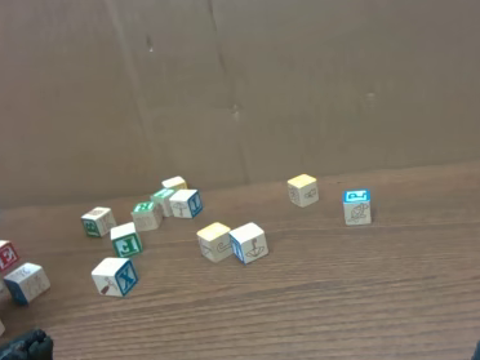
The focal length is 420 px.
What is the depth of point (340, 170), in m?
0.630
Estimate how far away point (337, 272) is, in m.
0.414
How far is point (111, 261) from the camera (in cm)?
45.1
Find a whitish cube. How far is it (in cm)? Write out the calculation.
Pixel: (213, 235)
Opposite edges: (212, 225), (217, 261)
Span in the image = sqrt((217 - 212)^2 + (261 - 225)^2) = 36 px
Real span: about 4.1 cm
Distance = focal length * real span / span in the image = 420 * 4.1 / 36 = 47.8 cm
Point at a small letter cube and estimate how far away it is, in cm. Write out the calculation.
Pixel: (26, 280)
Opposite edges: (17, 268), (36, 296)
Span in the image = sqrt((36 - 17)^2 + (296 - 268)^2) = 34 px
Real span: about 3.8 cm
Distance = focal length * real span / span in the image = 420 * 3.8 / 34 = 46.9 cm
